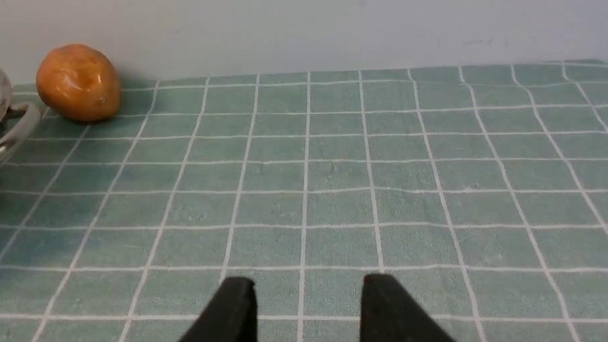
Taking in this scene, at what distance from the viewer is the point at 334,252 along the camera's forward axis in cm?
36.8

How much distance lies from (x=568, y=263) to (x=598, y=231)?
1.48 inches

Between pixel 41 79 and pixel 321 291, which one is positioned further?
pixel 41 79

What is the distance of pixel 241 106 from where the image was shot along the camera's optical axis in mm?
549

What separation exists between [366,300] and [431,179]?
0.325 meters

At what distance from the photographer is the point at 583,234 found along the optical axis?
0.362 meters

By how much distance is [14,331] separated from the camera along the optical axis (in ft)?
1.104

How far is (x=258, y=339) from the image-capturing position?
31.6 cm

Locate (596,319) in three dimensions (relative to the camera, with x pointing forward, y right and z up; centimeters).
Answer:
(30.8, 14.4, -7.3)

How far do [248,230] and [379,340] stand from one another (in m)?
0.299

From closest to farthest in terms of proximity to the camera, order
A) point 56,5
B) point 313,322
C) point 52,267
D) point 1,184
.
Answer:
point 313,322 → point 52,267 → point 1,184 → point 56,5

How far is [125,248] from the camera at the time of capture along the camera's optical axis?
1.281ft

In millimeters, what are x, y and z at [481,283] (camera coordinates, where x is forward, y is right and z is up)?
(336, 96, -61)

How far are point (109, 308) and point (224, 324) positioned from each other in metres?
0.275

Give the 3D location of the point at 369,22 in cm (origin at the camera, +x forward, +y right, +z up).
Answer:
(55.1, 5.9, 13.4)

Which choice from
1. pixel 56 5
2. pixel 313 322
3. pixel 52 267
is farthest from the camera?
pixel 56 5

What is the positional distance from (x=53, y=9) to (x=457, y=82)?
377 mm

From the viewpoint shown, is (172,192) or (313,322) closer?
(313,322)

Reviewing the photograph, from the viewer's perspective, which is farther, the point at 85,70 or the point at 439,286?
the point at 85,70

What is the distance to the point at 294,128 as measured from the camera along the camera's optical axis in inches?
19.89

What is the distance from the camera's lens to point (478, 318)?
0.315m

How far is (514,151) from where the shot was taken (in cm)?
44.3

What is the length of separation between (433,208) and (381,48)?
21.9cm
